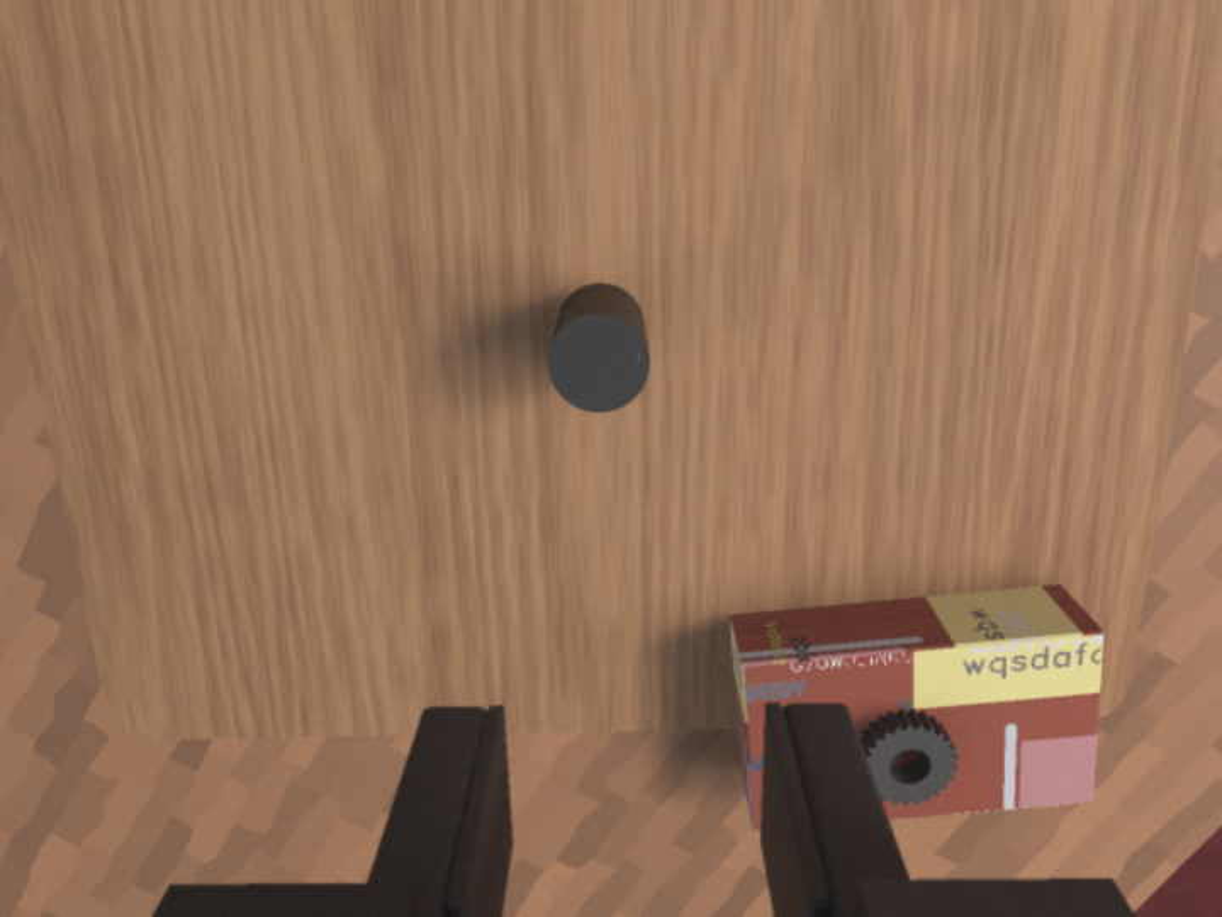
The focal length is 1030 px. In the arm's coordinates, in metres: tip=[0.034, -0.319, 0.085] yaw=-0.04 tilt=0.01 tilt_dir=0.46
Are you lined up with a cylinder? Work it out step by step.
Cylinder: pixel (599, 348)
Where the gripper would land: (620, 343)
Offset right in the picture ≈ -0.006 m
Offset up in the picture ≈ -0.001 m
Picture right, in the arm's axes = (cos(yaw), sin(yaw)) = (cos(-0.04), sin(-0.04)) = (0.999, -0.040)
Picture up, in the arm's axes = (-sin(yaw), cos(yaw)) = (0.040, 0.999)
Move = offset right · picture right + offset up · picture up = -0.006 · (0.999, -0.040) + (-0.001) · (0.040, 0.999) = (-0.006, -0.001) m
New position = tip + move = (0.034, -0.319) + (-0.006, -0.001) = (0.028, -0.320) m
Length of the move = √((-0.006)² + (-0.001)²) = 0.006 m
Lined up (within 0.02 m)? 0.006 < 0.02, so yes
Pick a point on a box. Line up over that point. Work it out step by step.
Box: pixel (949, 669)
Where the gripper would land: (620, 343)
Offset right in the picture ≈ 0.097 m
Offset up in the picture ≈ -0.104 m
Picture right, in the arm's axes = (cos(yaw), sin(yaw)) = (cos(-0.04), sin(-0.04)) = (0.999, -0.040)
Picture up, in the arm's axes = (-sin(yaw), cos(yaw)) = (0.040, 0.999)
Move = offset right · picture right + offset up · picture up = 0.097 · (0.999, -0.040) + (-0.104) · (0.040, 0.999) = (0.093, -0.108) m
New position = tip + move = (0.034, -0.319) + (0.093, -0.108) = (0.127, -0.427) m
Length of the move = √(0.093² + (-0.108)²) = 0.143 m
Lined up to begin with (within 0.02 m)? 0.143 ≥ 0.02, so no
